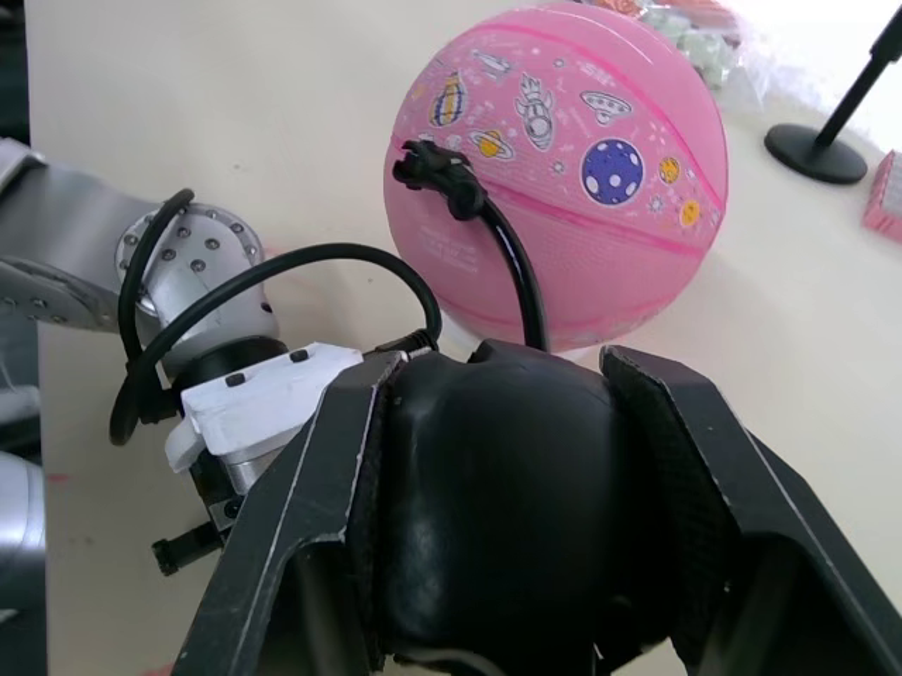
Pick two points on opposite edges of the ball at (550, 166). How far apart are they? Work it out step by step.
True size ≈ 16.2 cm
Edges: (452, 41), (661, 308)
Apparent size = √((661 − 452)² + (308 − 41)²) = 339 px
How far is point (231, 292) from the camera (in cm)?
19.7
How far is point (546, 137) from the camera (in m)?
0.224
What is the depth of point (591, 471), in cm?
7.1
